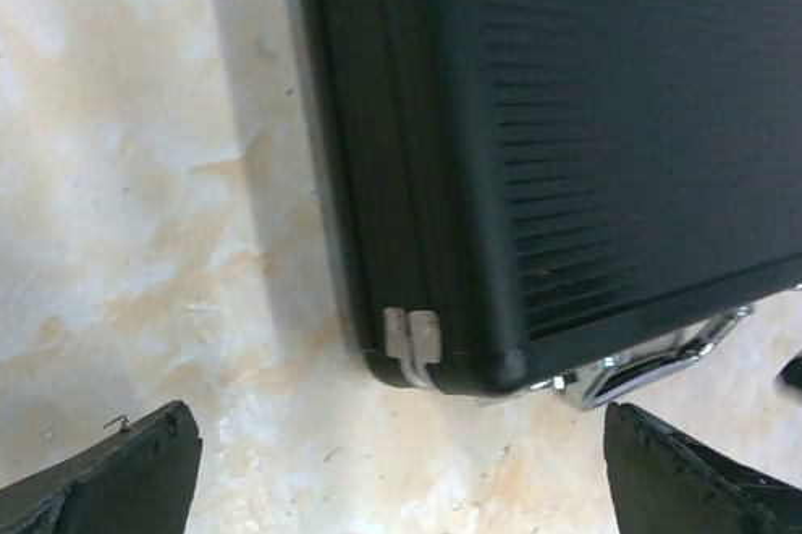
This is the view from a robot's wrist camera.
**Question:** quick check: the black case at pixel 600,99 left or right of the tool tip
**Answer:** right

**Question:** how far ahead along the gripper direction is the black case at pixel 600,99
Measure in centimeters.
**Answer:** 10.4

